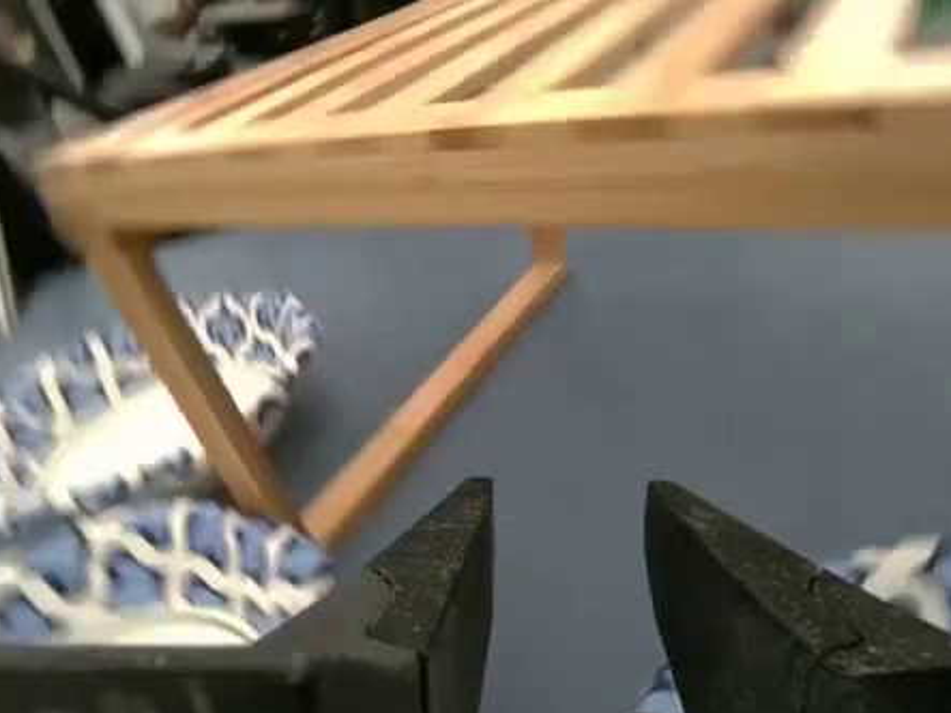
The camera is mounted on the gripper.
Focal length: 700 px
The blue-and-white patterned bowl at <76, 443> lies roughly 33.8 centimeters from the fingertips.
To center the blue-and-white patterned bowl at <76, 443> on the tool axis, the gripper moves 23.1 centimeters to the left and 9.6 centimeters down.
